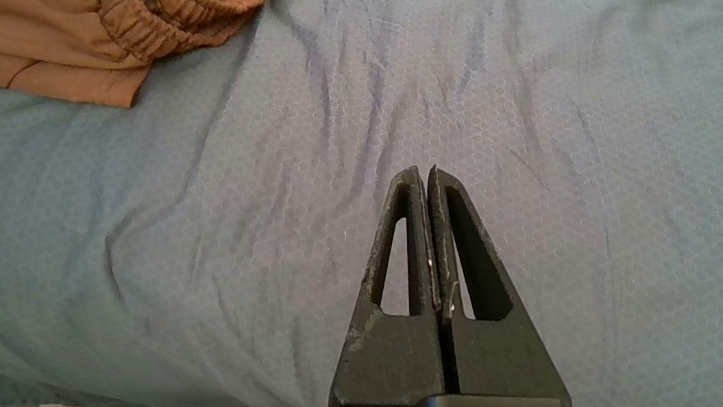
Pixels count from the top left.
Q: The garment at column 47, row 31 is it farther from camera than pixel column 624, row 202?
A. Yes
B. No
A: A
